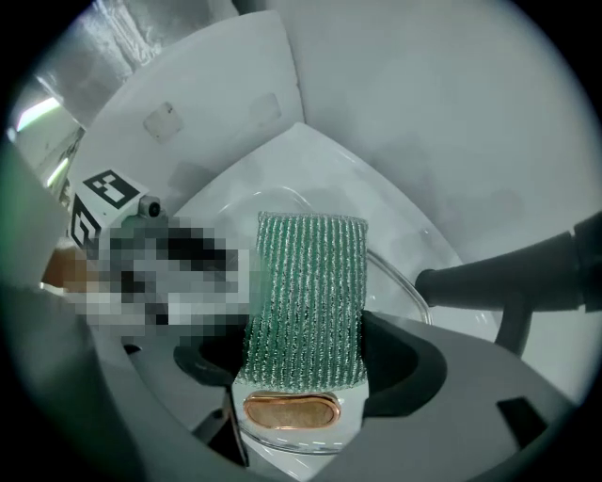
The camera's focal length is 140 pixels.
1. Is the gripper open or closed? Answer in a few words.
Closed around an object.
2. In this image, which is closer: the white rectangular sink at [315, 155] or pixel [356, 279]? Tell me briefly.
Looks like pixel [356, 279].
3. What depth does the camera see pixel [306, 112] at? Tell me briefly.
Looks like 25 cm.
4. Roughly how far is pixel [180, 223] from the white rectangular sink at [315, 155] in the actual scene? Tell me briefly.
Somewhere around 30 cm.
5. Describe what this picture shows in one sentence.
A wrist-camera view shows a gripper holding a shiny green ribbed scrubbing pad over a white basin, with a dark faucet-like fixture on the right.
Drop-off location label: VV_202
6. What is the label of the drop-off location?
The drop-off location label is VV_202.
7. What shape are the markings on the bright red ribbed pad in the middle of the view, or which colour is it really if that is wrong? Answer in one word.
Green
